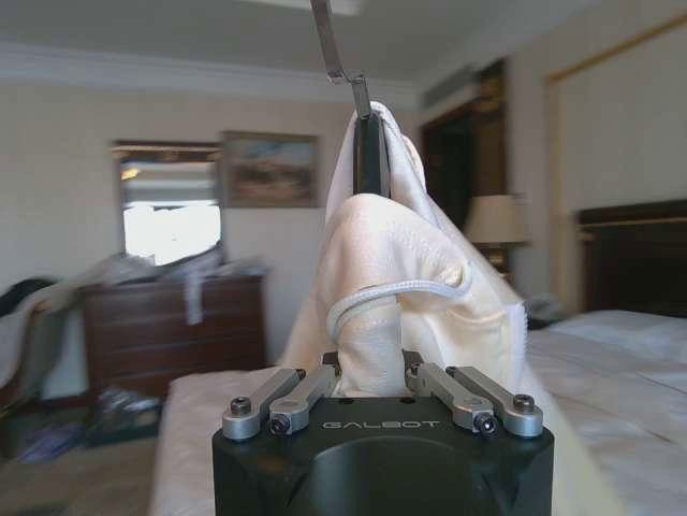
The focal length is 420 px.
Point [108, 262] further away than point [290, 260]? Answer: nope
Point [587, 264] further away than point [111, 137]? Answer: nope
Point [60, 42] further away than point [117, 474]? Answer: yep
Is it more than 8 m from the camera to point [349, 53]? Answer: nope
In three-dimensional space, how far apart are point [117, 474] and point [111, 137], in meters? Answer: 2.28
